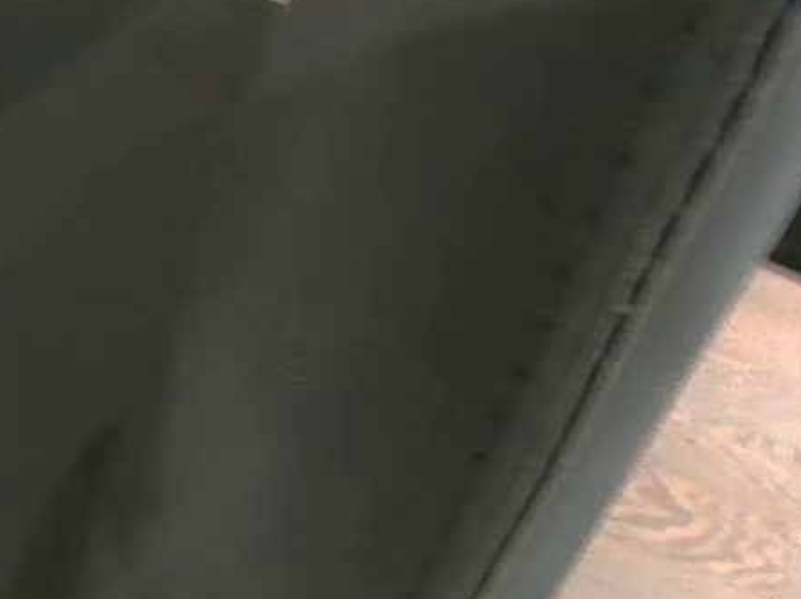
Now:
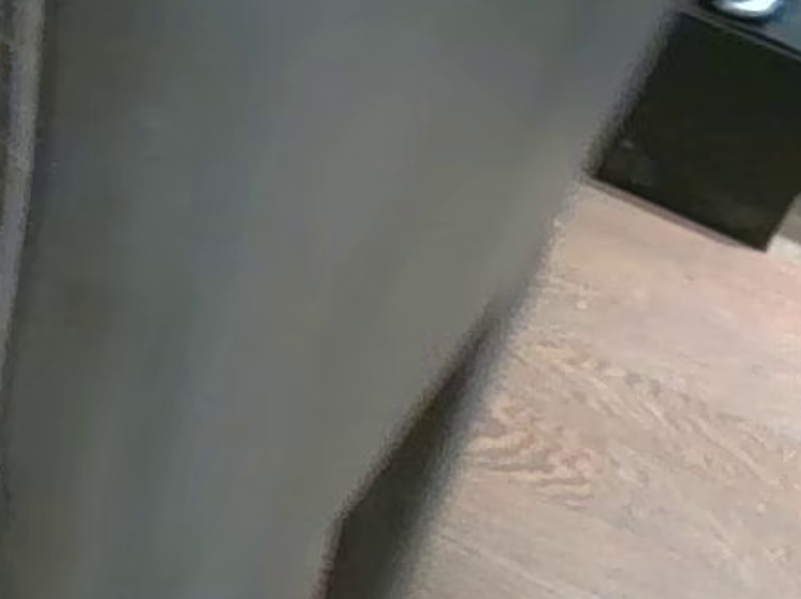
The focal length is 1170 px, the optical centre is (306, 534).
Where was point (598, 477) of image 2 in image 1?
[786, 563]
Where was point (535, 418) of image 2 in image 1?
[716, 502]
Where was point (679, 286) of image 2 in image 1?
out of view
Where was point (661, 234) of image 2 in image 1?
[800, 301]
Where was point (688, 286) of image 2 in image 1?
out of view
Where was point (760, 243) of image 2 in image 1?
out of view
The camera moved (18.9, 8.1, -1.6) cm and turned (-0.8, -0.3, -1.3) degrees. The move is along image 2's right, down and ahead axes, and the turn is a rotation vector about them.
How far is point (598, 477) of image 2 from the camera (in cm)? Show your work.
In image 1: (786, 563)
Lens distortion: small
Without the rotation = (786, 563) rotated by (0.8, 0.3, 1.3) degrees = (792, 558)
Shift in x = 792 - 598 = 194 px
Pixels from centre = 792 - 306 = 486 px
Depth = (focal length * move right - pixels from centre * move ahead) / shift = (1170 * 18.9 - 486 * (-1.6)) / 194 = (22113 - (-777.6)) / 194 = 22890.6 / 194 = 118.0 cm
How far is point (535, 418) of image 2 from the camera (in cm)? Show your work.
In image 1: (716, 502)
Lens distortion: small
Without the rotation = (716, 502) rotated by (0.8, 0.3, 1.3) degrees = (724, 495)
Shift in x = 724 - 535 = 189 px
Pixels from centre = 724 - 306 = 418 px
Depth = (focal length * move right - pixels from centre * move ahead) / shift = (1170 * 18.9 - 418 * (-1.6)) / 189 = (22113 - (-668.8)) / 189 = 22781.8 / 189 = 120.5 cm
